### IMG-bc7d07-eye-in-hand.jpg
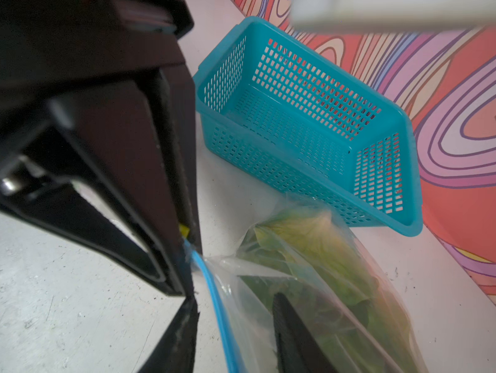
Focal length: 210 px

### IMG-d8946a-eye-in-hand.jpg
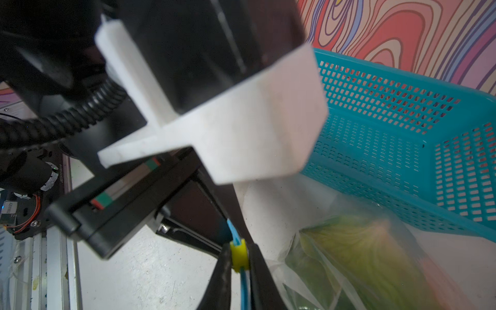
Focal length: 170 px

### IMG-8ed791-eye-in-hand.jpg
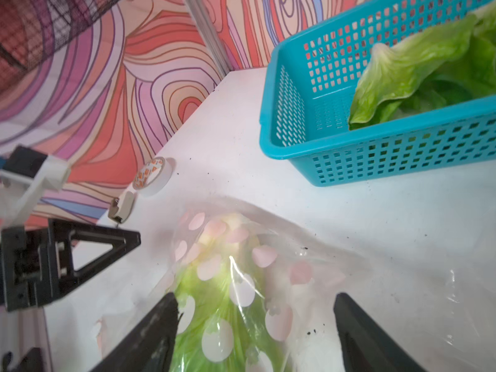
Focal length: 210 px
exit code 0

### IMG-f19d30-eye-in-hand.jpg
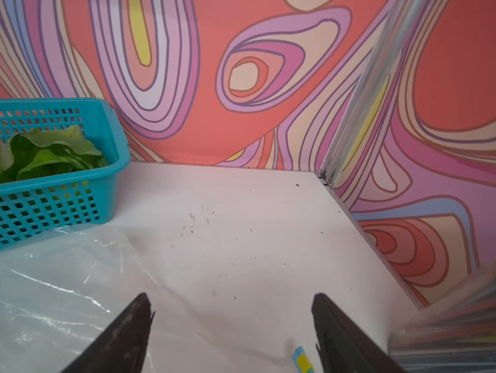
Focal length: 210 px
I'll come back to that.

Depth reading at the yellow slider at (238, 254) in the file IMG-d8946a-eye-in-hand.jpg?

0.090 m

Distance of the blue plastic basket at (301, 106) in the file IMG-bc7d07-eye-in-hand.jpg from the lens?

0.462 m

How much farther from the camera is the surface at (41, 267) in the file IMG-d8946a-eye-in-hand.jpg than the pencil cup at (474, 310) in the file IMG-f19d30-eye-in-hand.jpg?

0.094 m

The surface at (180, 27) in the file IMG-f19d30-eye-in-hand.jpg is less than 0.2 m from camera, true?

no

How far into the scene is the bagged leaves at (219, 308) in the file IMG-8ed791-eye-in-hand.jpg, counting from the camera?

0.173 m

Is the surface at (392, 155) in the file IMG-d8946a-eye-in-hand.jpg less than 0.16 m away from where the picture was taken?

no

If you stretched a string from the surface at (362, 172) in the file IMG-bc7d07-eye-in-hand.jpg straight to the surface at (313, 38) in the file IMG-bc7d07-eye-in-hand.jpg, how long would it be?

0.331 m

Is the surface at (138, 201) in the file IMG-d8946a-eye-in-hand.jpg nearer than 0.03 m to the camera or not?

no

